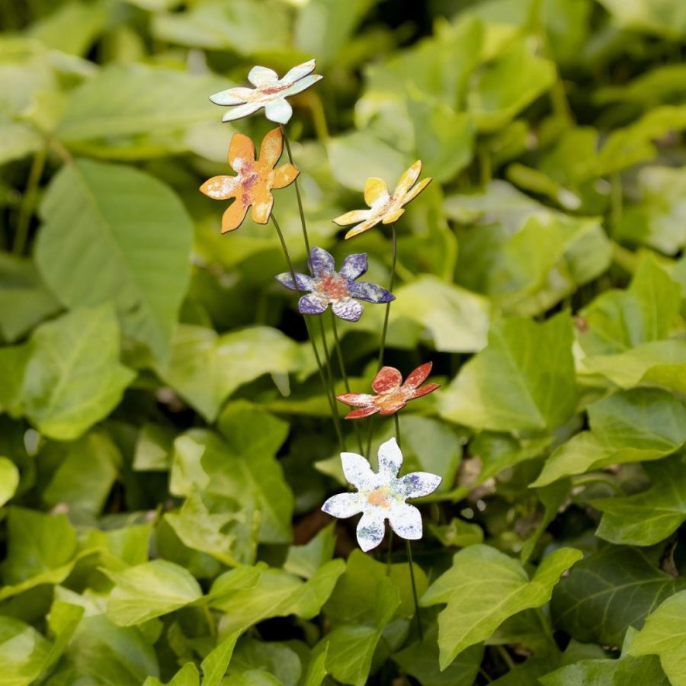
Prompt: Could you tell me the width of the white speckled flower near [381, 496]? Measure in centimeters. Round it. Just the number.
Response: 5

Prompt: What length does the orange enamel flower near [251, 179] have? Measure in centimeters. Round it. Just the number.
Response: 6

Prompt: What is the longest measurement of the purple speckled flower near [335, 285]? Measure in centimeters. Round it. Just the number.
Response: 6

